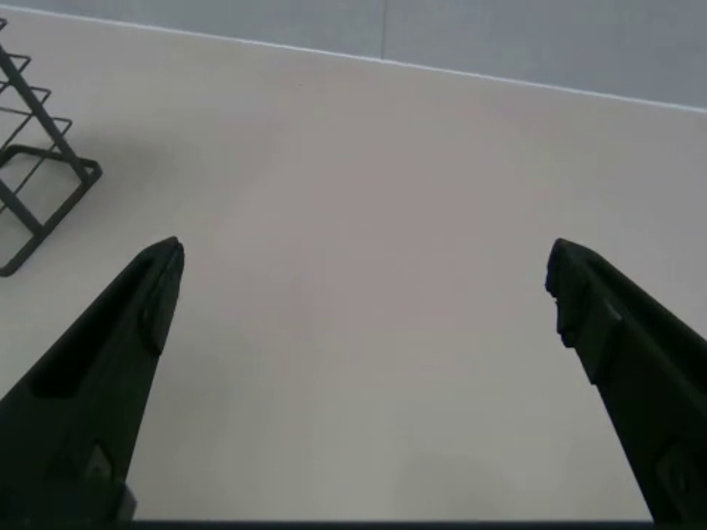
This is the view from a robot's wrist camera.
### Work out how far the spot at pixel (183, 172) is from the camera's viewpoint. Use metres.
0.482 m

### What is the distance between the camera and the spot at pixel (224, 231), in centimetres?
43.9 cm

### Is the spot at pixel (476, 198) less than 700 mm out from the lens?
Yes

